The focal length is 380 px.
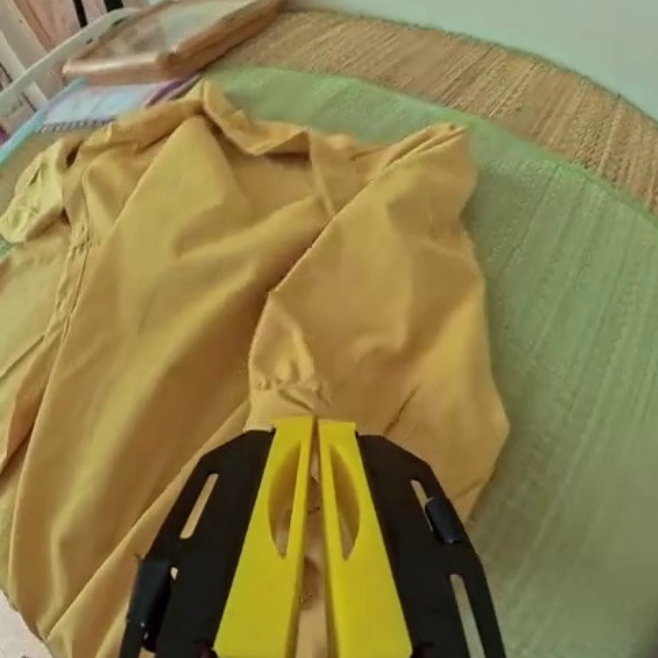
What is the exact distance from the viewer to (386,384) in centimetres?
28.5

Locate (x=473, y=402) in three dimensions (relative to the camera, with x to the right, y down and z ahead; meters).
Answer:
(0.106, 0.050, 0.266)

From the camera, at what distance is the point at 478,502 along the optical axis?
0.262 metres

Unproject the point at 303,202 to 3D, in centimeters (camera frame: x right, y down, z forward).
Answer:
(-2.5, -13.1, 39.3)

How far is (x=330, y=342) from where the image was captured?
11.36 inches

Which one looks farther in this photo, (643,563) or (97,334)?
(97,334)

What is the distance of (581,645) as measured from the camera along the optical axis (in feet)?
0.645

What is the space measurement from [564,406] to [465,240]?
0.580 ft

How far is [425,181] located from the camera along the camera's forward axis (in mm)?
341

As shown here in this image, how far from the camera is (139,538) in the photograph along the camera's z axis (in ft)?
0.842

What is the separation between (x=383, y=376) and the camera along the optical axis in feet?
0.943

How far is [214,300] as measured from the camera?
34.6cm

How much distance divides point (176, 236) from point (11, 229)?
367 millimetres

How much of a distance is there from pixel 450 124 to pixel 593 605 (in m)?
0.469

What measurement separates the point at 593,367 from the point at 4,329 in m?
0.665

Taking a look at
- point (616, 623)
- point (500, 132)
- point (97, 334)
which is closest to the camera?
point (616, 623)

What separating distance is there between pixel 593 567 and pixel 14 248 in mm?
796

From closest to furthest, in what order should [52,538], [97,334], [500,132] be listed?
[52,538], [97,334], [500,132]

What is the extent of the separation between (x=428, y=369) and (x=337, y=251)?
0.117 m

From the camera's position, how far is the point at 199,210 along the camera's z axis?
0.392 metres

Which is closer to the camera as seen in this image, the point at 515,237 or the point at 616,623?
the point at 616,623

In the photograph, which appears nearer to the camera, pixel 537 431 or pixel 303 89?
pixel 537 431

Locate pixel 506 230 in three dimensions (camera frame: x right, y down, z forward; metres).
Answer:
(0.183, -0.110, 0.383)
